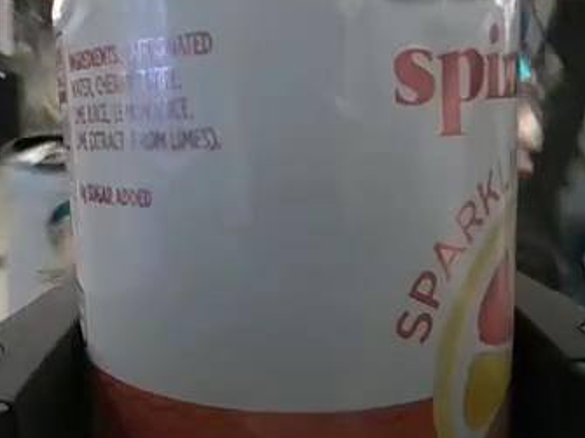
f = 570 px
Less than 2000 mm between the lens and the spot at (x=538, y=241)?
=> yes
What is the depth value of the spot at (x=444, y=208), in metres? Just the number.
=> 0.071
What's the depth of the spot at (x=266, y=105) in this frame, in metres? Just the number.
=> 0.063
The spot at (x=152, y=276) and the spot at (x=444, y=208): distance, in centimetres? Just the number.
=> 3.6
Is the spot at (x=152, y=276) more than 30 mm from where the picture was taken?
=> yes
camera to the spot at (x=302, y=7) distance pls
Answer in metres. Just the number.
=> 0.062
